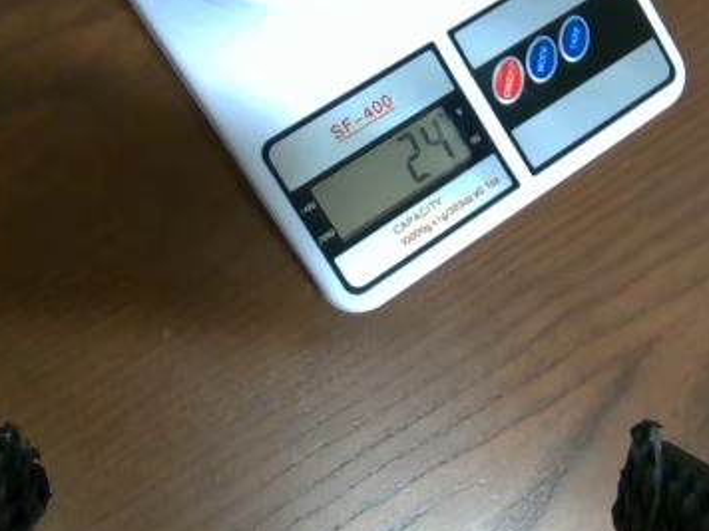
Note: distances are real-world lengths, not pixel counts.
How distant is point (467, 66) from point (381, 476)? Tell me briefly.
Between point (381, 476) and point (467, 66), the distance is 13.7 cm.
From where this photo was taken, how far away is point (536, 176)? Answer in a sentence.
In this image, the depth of point (536, 176) is roughly 21.9 cm.
Point (536, 176) and point (536, 279): distance? Tell me briefly.
The estimated distance from point (536, 279) to point (536, 176) is 3.7 cm.
Estimate the distance from the camera to point (467, 66). Answer in a sentence.
Relative to the camera, point (467, 66) sits at a depth of 21.1 cm.
For this image, determine the depth of point (381, 476). Tell me briefly.
The photo places point (381, 476) at a depth of 21.2 cm.
